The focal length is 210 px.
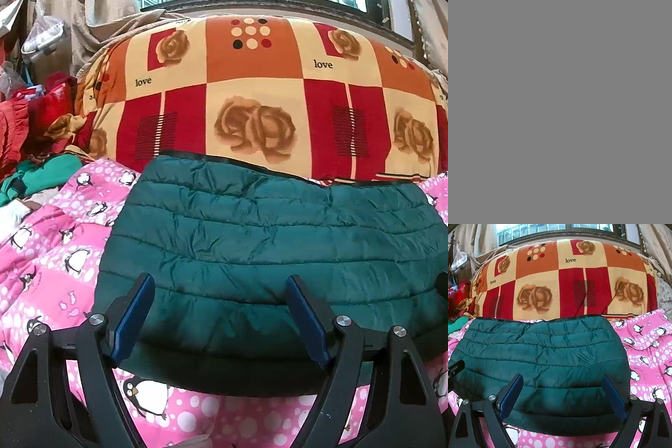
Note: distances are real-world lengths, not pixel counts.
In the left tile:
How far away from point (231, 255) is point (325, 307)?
0.365 ft

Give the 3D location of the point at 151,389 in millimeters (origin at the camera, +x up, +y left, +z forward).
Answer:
(-163, 70, 156)

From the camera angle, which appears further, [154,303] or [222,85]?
[222,85]

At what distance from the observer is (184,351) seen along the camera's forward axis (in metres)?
0.132

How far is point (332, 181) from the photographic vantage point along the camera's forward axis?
47.8 cm

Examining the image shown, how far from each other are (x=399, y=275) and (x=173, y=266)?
0.217 m

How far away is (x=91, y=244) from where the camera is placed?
12.24 inches

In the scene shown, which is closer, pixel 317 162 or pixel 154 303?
pixel 154 303

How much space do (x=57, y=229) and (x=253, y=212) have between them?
1.277 ft

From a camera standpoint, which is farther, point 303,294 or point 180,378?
point 180,378

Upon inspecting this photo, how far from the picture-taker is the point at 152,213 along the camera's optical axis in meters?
0.210

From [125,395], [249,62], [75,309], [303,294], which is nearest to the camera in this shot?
[303,294]

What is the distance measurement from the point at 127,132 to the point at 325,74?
57.9 centimetres

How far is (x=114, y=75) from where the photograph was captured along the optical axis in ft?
1.631

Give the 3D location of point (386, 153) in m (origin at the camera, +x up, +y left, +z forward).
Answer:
(0.195, -0.453, 0.445)

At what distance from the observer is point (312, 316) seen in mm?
79

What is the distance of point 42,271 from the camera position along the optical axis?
255mm

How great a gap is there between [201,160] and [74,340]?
0.760 ft

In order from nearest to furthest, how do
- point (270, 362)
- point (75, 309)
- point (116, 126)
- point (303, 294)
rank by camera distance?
point (303, 294)
point (270, 362)
point (75, 309)
point (116, 126)

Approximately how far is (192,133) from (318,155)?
32.2 cm

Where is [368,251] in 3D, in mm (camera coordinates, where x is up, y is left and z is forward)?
(-26, -138, 169)

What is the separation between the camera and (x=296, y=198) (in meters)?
0.229

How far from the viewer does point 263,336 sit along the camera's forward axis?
0.132 meters
